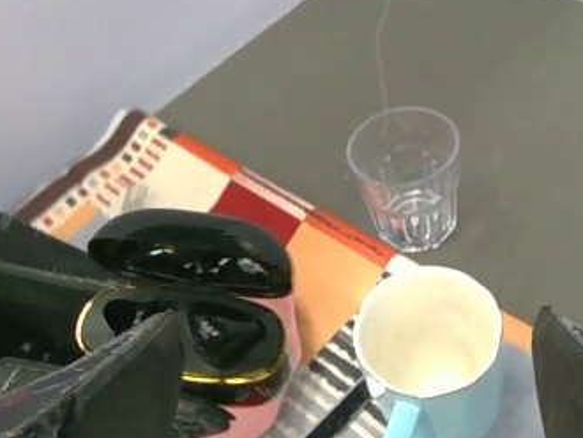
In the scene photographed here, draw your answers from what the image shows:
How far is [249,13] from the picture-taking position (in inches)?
33.22

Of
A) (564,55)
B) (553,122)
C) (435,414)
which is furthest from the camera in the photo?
(564,55)

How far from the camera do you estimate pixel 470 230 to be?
1.806 feet

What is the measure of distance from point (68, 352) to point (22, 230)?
0.165ft

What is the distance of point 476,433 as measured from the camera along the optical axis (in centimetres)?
41.3

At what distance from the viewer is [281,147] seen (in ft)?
2.205

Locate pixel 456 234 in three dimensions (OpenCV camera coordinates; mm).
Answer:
(134, 12, 552)

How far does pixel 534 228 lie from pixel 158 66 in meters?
0.457

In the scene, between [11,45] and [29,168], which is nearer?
[11,45]

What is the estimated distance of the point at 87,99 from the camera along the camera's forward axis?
747 millimetres

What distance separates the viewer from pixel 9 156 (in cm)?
71.4

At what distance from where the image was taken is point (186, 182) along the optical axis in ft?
2.182

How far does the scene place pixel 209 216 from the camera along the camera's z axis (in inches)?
7.19

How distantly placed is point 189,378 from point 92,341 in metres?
0.026

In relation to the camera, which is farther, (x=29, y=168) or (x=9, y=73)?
(x=29, y=168)

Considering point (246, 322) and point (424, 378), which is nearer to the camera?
point (246, 322)

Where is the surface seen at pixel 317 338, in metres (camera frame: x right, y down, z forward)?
(0.020, 0.089, 0.518)

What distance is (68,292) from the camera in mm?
204

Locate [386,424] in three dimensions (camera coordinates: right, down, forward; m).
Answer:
(0.064, 0.139, 0.459)

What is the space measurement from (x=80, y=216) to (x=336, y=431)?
343 millimetres

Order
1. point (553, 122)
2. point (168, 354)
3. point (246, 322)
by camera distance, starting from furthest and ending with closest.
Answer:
1. point (553, 122)
2. point (246, 322)
3. point (168, 354)

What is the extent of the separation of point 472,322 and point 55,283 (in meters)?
0.263

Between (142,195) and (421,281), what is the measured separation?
13.90 inches
